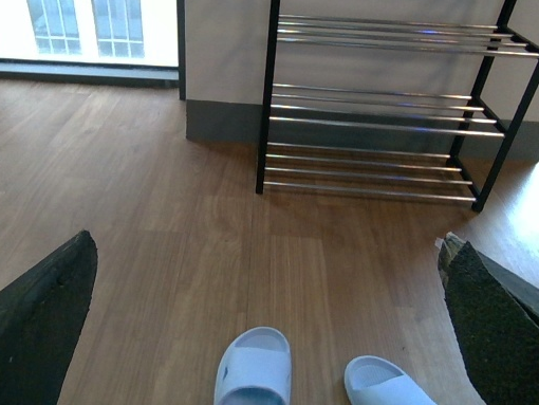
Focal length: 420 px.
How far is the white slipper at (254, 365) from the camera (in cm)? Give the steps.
Physical size ≈ 10.1 cm
Edges: (219, 365), (291, 365)
Size in pixels = 291 - 219 = 72 px
Distance from the camera = focal length · physical size / size in pixels = 420 · 10.1 / 72 = 58.9 cm
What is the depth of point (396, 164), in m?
1.036
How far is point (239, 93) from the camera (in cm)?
103.4
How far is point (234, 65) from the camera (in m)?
0.994
